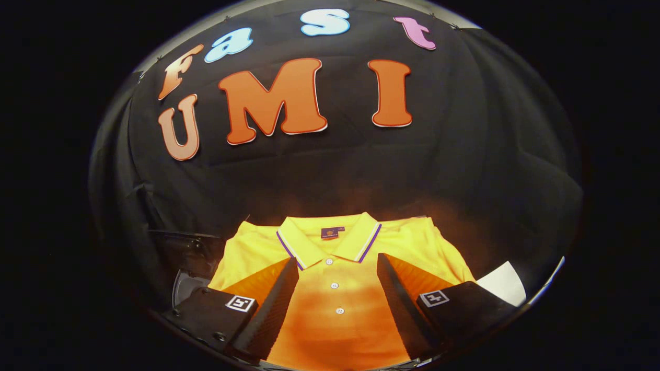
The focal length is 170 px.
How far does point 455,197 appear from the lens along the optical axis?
755 millimetres

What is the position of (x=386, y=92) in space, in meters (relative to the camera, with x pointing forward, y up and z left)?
(0.503, 0.397, -0.206)

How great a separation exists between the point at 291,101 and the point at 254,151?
253 millimetres

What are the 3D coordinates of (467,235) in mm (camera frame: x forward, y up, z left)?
(824, -406, -965)

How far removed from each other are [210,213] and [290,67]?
842 millimetres

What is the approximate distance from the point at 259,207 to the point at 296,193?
19.0cm

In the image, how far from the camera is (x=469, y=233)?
2.692 feet

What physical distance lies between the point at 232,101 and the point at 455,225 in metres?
1.43

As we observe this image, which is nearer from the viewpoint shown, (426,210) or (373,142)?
(373,142)

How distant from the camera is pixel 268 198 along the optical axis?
675 millimetres

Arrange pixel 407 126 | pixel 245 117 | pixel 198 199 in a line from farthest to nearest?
pixel 198 199, pixel 407 126, pixel 245 117

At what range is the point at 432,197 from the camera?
2.422 feet

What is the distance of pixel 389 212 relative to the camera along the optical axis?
75.7 centimetres

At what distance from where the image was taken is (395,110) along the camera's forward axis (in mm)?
539

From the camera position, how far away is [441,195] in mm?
738

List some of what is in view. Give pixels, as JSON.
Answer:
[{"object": "washing machine", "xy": [187, 257]}, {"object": "yellow polo shirt", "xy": [336, 289]}]

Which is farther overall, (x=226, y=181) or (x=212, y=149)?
(x=226, y=181)

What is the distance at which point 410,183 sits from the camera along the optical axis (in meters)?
0.69
